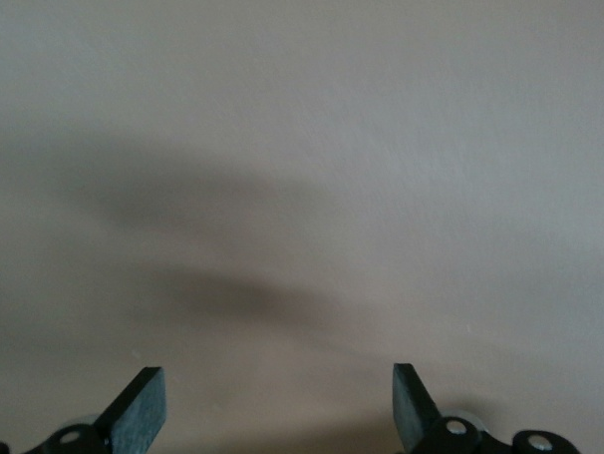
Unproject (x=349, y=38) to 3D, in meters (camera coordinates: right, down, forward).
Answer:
(0.028, -0.110, 0.225)

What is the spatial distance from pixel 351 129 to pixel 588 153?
15.2cm

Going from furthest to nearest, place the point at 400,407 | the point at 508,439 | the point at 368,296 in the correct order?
the point at 508,439
the point at 368,296
the point at 400,407

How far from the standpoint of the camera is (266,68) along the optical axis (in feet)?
0.743

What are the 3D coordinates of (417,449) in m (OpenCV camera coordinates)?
(0.028, 0.054, 0.092)

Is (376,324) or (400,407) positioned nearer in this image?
(400,407)

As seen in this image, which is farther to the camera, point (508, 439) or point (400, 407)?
point (508, 439)

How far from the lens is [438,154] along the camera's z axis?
0.238 meters

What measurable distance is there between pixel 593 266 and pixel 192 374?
276 mm

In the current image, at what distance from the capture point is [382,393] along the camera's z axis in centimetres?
26.3

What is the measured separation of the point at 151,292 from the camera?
0.246 metres

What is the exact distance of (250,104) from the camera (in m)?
0.230

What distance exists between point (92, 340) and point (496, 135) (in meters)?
0.289

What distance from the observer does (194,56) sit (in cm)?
22.4

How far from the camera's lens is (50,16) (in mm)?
218

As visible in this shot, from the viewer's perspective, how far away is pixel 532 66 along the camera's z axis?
23.1 cm

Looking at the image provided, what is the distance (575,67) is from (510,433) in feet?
0.814

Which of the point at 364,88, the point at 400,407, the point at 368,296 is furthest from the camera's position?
the point at 368,296

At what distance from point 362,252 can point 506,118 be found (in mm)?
122

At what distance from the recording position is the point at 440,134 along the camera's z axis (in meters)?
0.236

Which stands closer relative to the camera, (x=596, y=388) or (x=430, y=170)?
(x=430, y=170)

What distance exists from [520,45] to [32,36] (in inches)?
11.22

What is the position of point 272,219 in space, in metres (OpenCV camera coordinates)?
(-0.018, -0.005, 0.241)
